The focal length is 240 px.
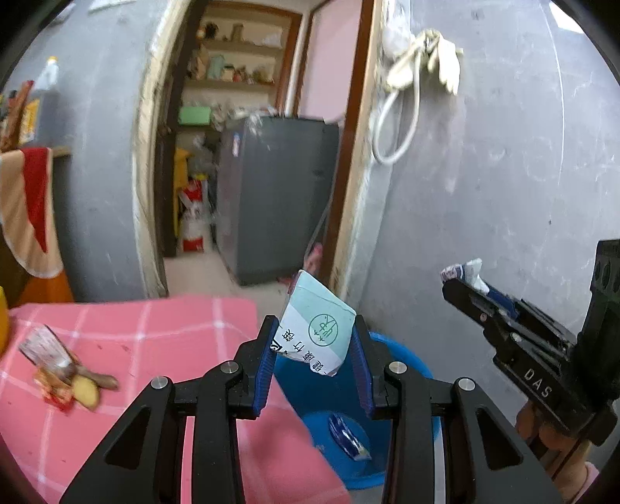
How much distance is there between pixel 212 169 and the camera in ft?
4.470

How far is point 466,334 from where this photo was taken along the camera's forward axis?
57.5cm

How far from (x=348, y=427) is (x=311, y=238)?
0.933m

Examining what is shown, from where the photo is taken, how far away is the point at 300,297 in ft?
0.345

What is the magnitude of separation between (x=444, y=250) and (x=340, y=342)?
672 millimetres

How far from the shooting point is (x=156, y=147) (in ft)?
1.652

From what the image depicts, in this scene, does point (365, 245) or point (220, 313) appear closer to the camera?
point (220, 313)

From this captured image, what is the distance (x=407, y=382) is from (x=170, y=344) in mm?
242

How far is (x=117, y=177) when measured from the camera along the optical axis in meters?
0.427

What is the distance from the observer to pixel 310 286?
0.110m

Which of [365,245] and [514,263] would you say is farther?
[365,245]

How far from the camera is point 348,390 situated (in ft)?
1.436

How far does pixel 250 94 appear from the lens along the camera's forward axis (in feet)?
4.965

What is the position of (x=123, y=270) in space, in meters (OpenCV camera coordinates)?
(-0.544, 0.030, 0.532)

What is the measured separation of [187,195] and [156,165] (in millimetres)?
848

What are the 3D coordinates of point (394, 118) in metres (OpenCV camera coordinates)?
(0.298, -0.509, 0.706)

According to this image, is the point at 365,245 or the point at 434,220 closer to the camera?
the point at 434,220
